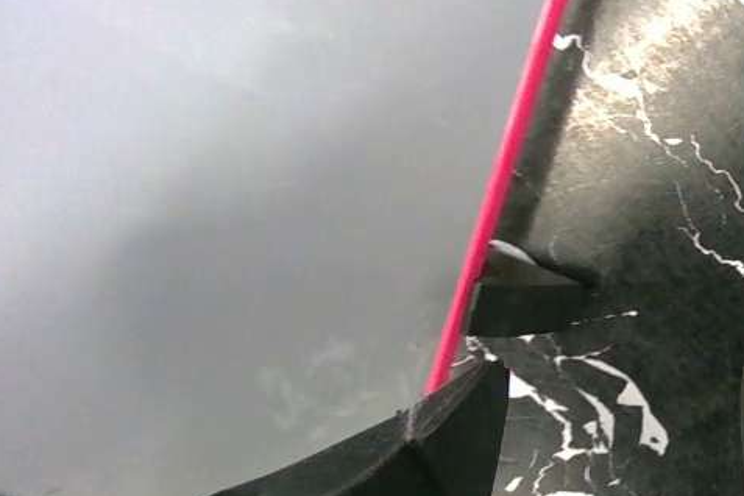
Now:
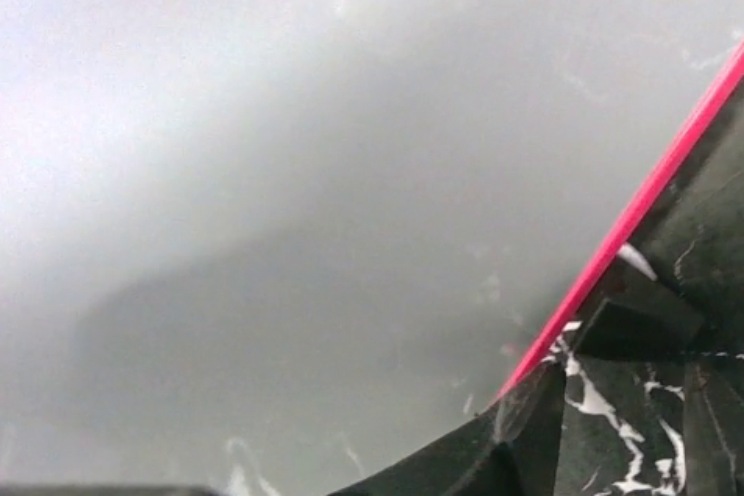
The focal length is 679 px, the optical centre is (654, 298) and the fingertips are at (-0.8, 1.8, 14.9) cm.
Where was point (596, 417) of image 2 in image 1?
[523, 399]
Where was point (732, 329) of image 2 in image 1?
[612, 293]
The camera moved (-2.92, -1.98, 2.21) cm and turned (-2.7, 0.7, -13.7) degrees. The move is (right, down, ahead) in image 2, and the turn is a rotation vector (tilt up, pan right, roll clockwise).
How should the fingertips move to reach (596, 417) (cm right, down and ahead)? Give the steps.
Match in image 1: (523, 399)
Lens distortion: small
With the camera's turn undone = (523, 399) rotated by (2.7, -0.7, 13.7) degrees = (499, 332)
Parallax in x = 499 - 596 = -97 px
Pixels from centre = 499 - 654 = -155 px
Depth = (focal length * move right - pixels from centre * move ahead) / parallax = (679 * (-2.92) - (-155) * 2.21) / (-97) = (-1982.68 - (-342.55)) / (-97) = -1640.13 / (-97) = 16.9 cm
Right of the camera = (x - centre x) * depth / focal length = (596 - 654) * 16.9 / 679 = -1.4 cm
Down from the camera = (y - centre y) * depth / focal length = (417 - 298) * 16.9 / 679 = 3.0 cm
From the fingertips = (right, down, depth) - fingertips = (-1.4, 3.0, 16.9) - (-0.8, 1.8, 14.9) = (-0.6, 1.2, 2.0) cm
Would the fingertips close on that exact spot? no
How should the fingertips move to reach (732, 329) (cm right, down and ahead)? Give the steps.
Match in image 1: (612, 293)
Lens distortion: small
With the camera's turn undone = (612, 293) rotated by (2.7, -0.7, 13.7) degrees = (610, 250)
Parallax in x = 610 - 732 = -122 px
Pixels from centre = 610 - 654 = -44 px
Depth = (focal length * move right - pixels from centre * move ahead) / parallax = (679 * (-2.92) - (-44) * 2.21) / (-122) = (-1982.68 - (-97.24)) / (-122) = -1885.44 / (-122) = 15.5 cm
Right of the camera = (x - centre x) * depth / focal length = (732 - 654) * 15.5 / 679 = 1.8 cm
Down from the camera = (y - centre y) * depth / focal length = (329 - 298) * 15.5 / 679 = 0.7 cm
From the fingertips = (right, down, depth) - fingertips = (1.8, 0.7, 15.5) - (-0.8, 1.8, 14.9) = (2.6, -1.1, 0.6) cm
Would the fingertips close on that exact spot? maybe
